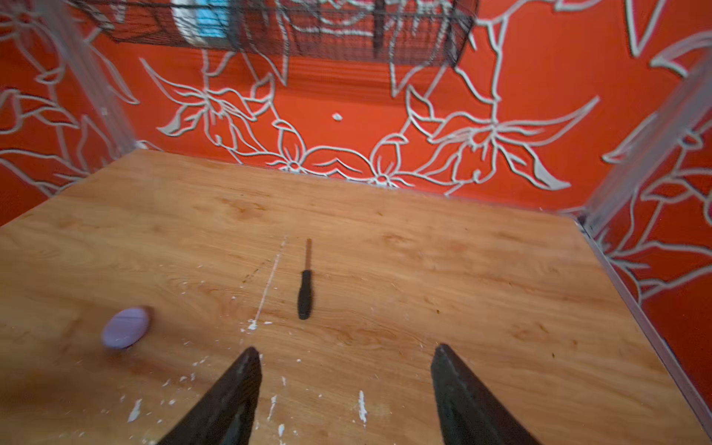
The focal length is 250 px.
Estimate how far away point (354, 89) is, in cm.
51.6
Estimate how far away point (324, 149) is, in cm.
61.3
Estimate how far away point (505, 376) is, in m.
0.31
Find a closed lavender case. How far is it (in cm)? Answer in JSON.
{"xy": [125, 327], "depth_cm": 32.7}
